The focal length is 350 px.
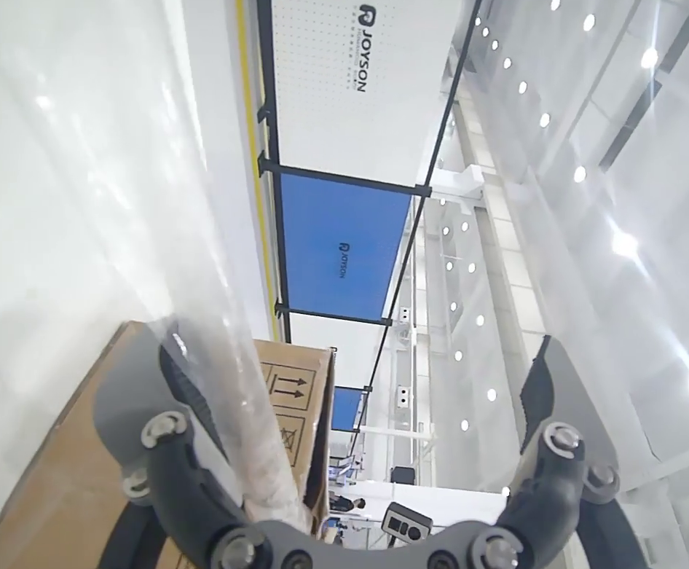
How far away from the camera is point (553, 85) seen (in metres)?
6.499

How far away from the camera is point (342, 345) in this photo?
3.748 metres

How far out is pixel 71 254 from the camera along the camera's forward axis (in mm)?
223

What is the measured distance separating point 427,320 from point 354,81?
20.876 feet

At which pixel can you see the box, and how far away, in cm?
[43, 520], 18.0 cm

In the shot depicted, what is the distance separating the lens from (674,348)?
4.027 m

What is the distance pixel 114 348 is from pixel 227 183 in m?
1.878

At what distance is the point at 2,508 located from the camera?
18.1 centimetres

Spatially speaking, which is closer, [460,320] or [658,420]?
[658,420]

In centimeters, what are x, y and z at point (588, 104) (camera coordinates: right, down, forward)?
(412.4, -308.6, 574.9)

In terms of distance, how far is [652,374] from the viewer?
4.313 meters

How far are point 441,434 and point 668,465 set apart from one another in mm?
3852

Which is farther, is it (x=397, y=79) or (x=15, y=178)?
(x=397, y=79)

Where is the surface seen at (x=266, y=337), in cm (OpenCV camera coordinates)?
(-72.9, 50.2, 331.4)

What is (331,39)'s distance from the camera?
1.936 metres

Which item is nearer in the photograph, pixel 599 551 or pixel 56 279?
pixel 599 551

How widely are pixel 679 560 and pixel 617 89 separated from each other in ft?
21.753

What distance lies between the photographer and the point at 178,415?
8.1 centimetres
